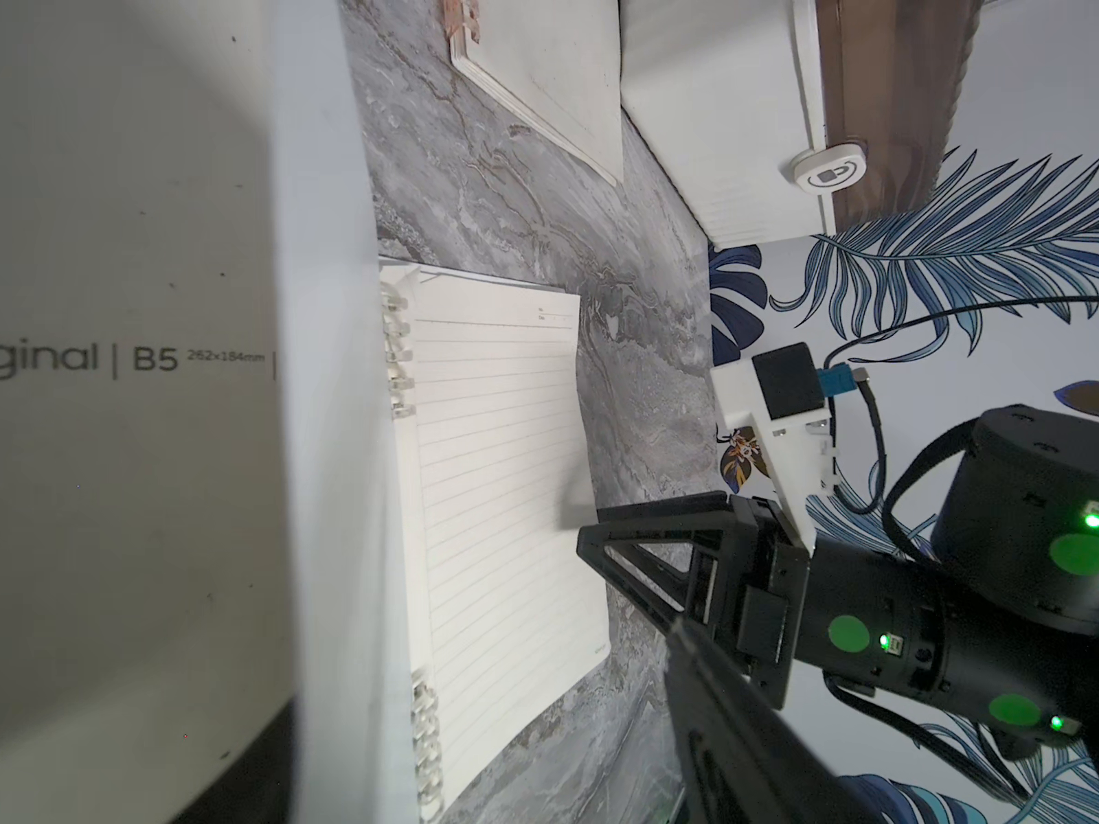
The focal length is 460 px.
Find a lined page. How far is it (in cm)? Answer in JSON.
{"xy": [518, 602], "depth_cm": 23.7}
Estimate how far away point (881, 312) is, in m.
0.55
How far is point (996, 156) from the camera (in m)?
0.49
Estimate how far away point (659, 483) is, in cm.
41.2
